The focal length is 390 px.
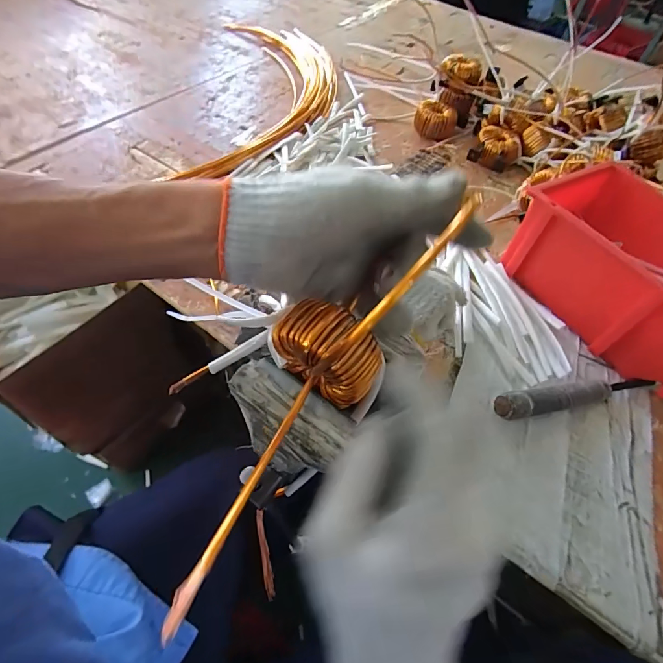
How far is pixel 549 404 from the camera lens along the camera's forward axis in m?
0.40

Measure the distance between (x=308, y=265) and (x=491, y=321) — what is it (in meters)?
0.30

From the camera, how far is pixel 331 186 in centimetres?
21.7

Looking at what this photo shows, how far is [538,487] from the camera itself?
1.209ft

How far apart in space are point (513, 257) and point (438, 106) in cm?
36.1

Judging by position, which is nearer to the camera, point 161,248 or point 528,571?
point 161,248

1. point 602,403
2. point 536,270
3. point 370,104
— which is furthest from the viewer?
point 370,104

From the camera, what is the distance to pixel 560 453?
15.29 inches

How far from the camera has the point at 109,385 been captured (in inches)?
33.10

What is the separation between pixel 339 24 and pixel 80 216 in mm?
1111

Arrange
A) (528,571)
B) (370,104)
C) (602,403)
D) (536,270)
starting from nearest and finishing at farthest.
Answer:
(528,571) → (602,403) → (536,270) → (370,104)

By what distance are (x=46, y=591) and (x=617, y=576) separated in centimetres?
44.8

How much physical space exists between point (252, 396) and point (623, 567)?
34.7cm

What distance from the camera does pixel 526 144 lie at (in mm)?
655

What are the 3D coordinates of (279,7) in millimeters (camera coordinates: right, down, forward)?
(-145, -911, 1092)

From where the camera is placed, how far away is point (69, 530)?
44.1cm

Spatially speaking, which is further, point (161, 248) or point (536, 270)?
point (536, 270)

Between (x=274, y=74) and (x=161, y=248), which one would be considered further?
(x=274, y=74)

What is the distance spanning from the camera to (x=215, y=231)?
9.04 inches

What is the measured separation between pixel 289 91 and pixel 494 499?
31.74 inches

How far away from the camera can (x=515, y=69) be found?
91.9 centimetres

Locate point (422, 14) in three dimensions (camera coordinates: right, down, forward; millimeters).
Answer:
(265, -920, 1127)

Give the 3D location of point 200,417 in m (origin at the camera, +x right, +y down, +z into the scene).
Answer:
(-0.396, 0.260, 1.175)
